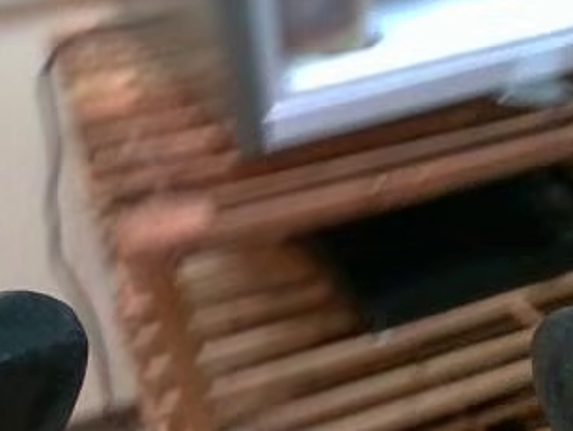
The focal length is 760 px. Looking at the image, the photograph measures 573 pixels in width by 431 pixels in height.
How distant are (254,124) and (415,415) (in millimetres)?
234

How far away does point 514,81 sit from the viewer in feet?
1.65

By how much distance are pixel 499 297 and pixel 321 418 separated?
0.17 meters

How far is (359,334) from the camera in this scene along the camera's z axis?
1.968ft

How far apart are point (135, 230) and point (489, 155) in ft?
0.68

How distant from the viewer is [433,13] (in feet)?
1.85

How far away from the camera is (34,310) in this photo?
0.09 m

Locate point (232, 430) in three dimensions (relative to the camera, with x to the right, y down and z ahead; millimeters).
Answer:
(-36, 143, 496)

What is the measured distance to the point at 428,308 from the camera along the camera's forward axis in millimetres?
583

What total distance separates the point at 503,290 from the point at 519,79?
17.7 cm

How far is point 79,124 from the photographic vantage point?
58.5cm

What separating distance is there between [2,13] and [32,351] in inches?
30.71

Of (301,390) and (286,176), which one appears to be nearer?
(286,176)

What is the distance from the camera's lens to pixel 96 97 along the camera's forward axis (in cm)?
60.1

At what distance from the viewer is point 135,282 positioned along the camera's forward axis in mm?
407

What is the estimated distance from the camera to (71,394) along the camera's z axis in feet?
0.32

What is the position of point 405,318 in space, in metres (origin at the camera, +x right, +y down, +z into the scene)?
(0.090, 0.079, 0.579)

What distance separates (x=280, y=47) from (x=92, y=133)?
0.559ft

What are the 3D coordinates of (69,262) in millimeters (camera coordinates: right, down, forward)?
(-267, 58, 920)
